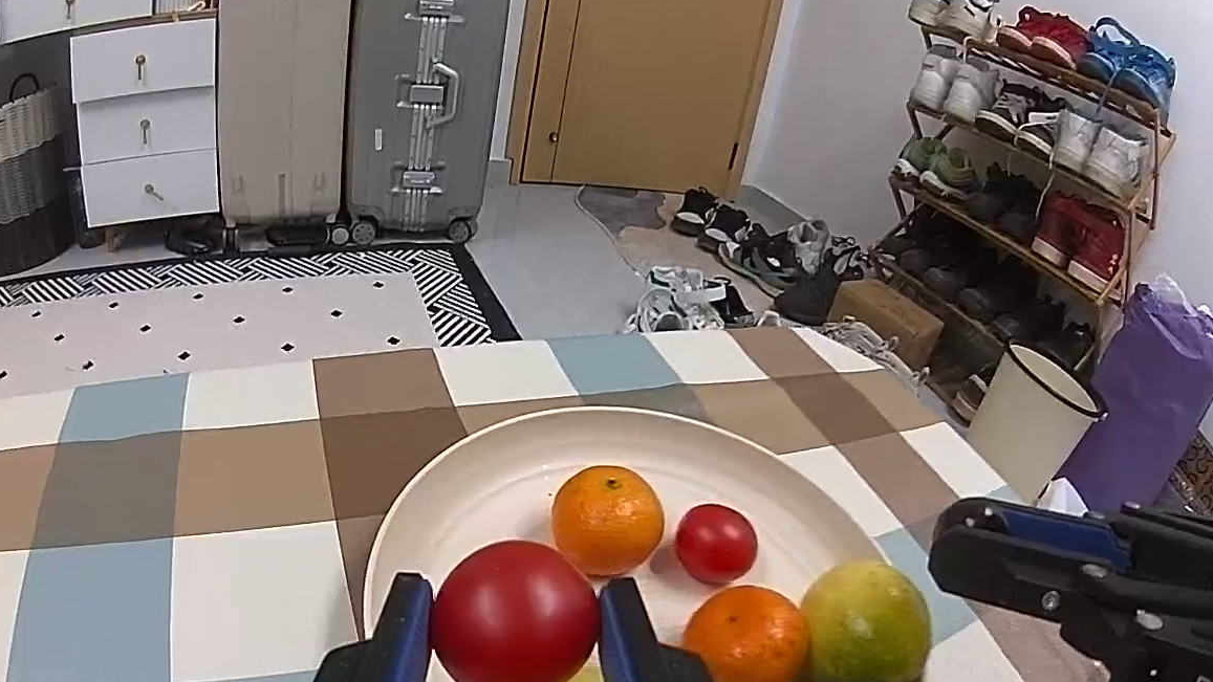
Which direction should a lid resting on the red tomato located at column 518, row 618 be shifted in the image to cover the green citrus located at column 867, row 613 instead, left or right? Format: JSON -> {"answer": "right"}
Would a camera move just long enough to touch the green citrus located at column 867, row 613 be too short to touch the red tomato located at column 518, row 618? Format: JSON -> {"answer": "no"}
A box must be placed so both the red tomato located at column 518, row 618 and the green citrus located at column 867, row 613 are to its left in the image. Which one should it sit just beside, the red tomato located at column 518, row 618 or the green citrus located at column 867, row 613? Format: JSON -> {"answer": "the green citrus"}
